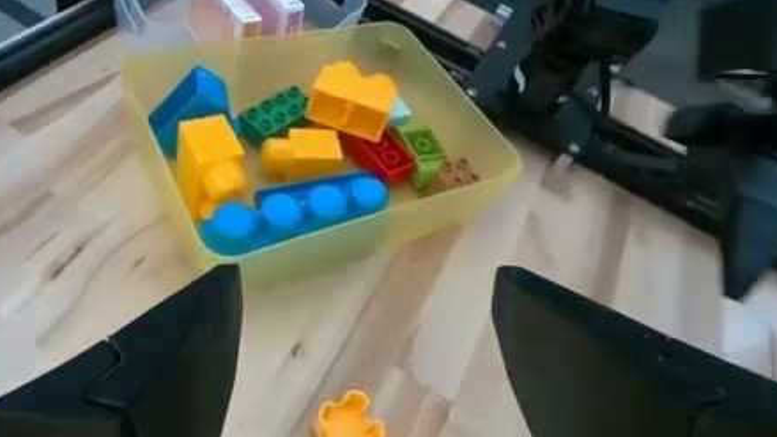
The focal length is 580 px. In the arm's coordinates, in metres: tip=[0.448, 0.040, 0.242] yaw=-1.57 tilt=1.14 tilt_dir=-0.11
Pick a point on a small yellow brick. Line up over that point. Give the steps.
Small yellow brick: pixel (347, 427)
Where the gripper would land: below the picture
Error right in the picture: about 0.059 m
Error up in the picture: about 0.073 m
Picture right, in the arm's axes = (cos(yaw), sin(yaw)) = (cos(-1.57), sin(-1.57)) = (0.001, -1.000)
Picture up, in the arm's axes = (-sin(yaw), cos(yaw)) = (1.000, 0.001)
Move = error right * picture right + error up * picture up = 0.059 * (0.001, -1.000) + 0.073 * (1.000, 0.001) = (0.073, -0.059) m
New position = tip + move = (0.448, 0.040) + (0.073, -0.059) = (0.521, -0.019) m
Distance to move = sqrt(0.073^2 + (-0.059)^2) = 0.094 m
Lined up before moving (within 0.02 m)? 0.094 >= 0.02, so no
